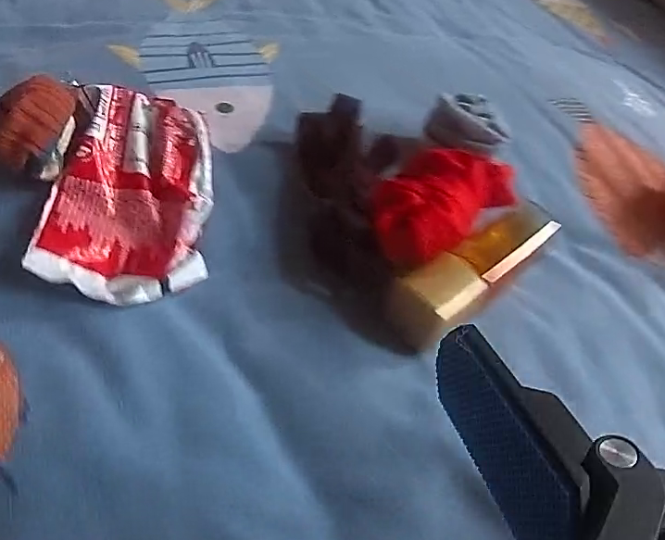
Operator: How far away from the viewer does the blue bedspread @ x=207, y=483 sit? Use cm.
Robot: 19.6 cm
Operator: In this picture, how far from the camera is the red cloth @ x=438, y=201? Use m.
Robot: 0.273 m
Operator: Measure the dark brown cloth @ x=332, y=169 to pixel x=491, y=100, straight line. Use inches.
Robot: 7.7 in
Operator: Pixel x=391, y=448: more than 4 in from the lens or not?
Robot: yes
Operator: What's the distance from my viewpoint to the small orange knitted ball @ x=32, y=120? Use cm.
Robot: 22.4 cm
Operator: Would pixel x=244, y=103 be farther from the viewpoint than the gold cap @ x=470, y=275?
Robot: yes
